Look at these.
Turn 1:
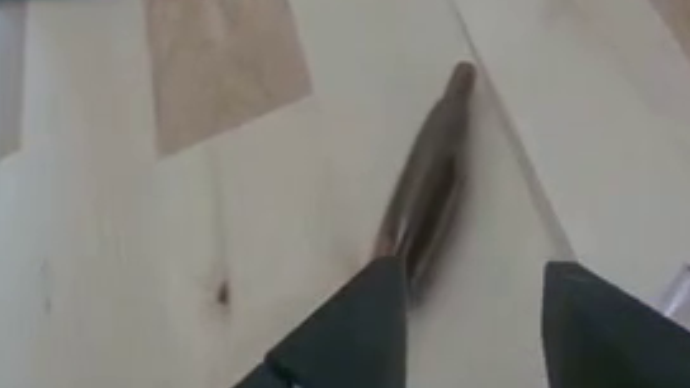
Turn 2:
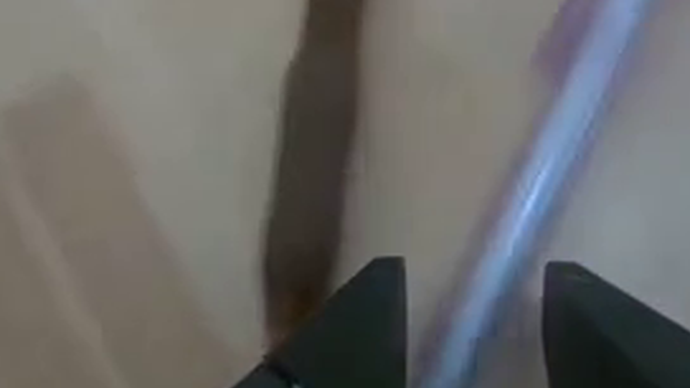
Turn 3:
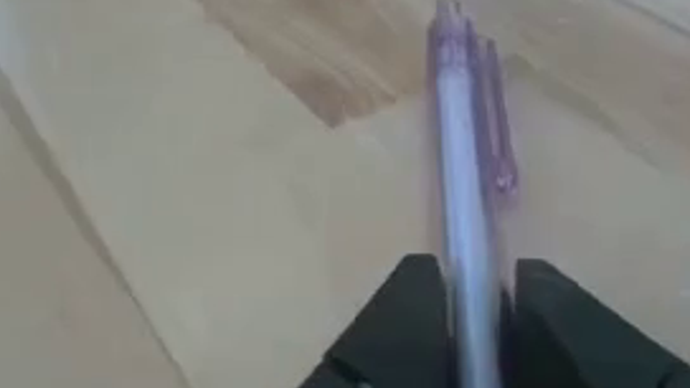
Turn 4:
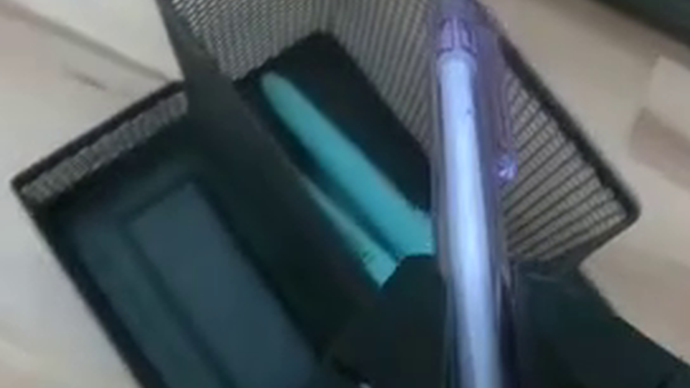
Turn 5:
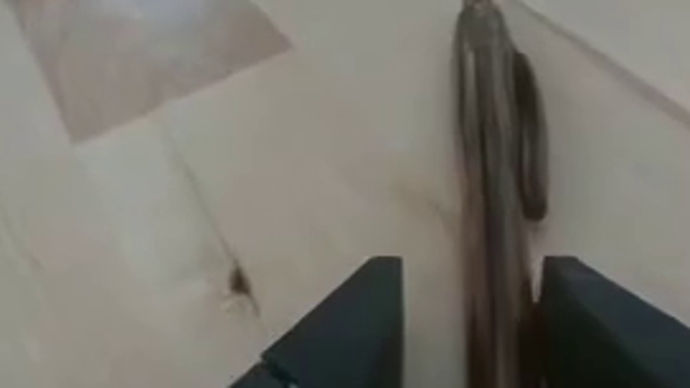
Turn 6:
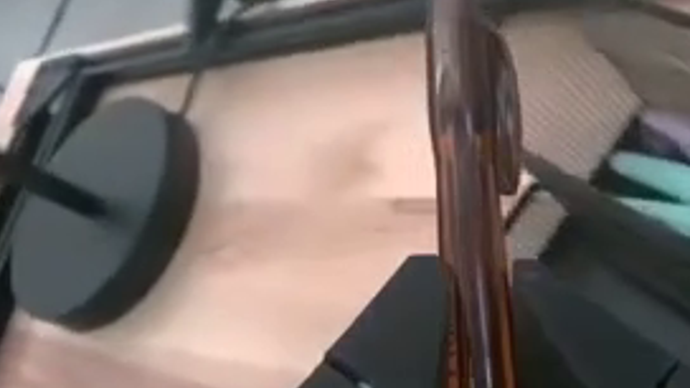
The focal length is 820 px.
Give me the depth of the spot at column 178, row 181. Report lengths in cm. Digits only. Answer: 49.4
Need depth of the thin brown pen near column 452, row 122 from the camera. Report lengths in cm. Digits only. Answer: 11.1
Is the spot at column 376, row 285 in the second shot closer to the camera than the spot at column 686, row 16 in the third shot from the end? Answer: yes
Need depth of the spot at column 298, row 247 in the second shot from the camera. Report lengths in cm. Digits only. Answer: 12.2
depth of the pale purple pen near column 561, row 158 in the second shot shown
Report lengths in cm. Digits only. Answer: 12.2
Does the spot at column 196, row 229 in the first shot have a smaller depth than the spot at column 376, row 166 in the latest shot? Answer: yes
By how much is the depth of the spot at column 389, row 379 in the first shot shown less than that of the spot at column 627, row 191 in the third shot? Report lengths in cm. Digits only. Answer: 3.8
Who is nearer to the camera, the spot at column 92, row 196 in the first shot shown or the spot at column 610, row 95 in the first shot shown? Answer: spot at column 610, row 95 in the first shot shown
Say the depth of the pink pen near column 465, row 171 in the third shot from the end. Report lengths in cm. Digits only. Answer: 11.5
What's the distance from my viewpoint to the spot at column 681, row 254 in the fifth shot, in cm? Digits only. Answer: 7.8
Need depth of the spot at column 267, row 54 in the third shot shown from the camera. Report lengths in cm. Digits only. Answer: 14.4
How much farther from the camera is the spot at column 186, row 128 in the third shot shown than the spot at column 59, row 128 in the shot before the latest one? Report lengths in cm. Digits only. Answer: 2.3
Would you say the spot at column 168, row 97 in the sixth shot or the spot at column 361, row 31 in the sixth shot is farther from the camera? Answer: spot at column 168, row 97 in the sixth shot
